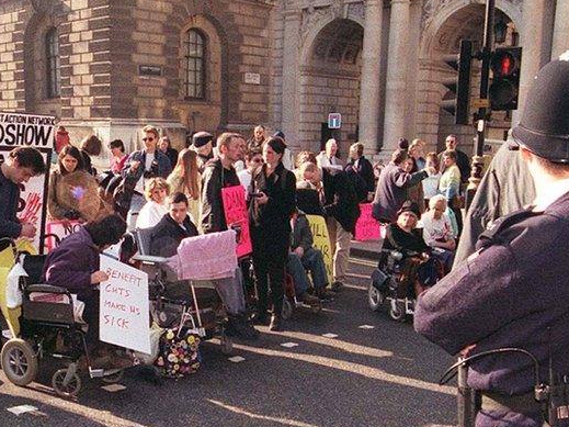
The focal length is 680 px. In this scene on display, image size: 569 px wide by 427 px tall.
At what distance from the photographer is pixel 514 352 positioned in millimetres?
2127

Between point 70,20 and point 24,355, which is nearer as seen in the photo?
point 24,355

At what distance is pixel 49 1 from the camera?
2878cm

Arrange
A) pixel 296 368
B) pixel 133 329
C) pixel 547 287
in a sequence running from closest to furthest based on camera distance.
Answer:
1. pixel 547 287
2. pixel 133 329
3. pixel 296 368

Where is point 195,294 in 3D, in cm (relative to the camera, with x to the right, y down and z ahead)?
(-84, 76, 635)

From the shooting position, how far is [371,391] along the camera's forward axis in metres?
5.88

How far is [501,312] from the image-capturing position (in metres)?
2.05

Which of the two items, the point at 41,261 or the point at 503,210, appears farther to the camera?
the point at 41,261

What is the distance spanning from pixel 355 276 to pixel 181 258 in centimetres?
507

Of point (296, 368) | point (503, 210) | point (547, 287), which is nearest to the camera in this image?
point (547, 287)

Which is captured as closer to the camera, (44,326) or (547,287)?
(547,287)

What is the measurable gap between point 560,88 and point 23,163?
474 centimetres

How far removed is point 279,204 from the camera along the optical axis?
293 inches

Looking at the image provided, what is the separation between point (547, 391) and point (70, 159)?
22.5 feet

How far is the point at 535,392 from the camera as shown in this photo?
209 centimetres

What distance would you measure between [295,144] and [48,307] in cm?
2575

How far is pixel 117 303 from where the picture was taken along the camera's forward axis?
5.37m

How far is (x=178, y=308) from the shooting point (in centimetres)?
619

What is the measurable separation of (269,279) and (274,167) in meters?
1.25

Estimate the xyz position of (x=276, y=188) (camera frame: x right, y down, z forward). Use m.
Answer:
(-0.09, -0.27, 7.42)

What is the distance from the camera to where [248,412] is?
5.29 meters

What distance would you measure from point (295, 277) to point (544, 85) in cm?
624

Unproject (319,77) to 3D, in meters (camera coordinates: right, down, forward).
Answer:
(1.50, -5.97, 30.61)
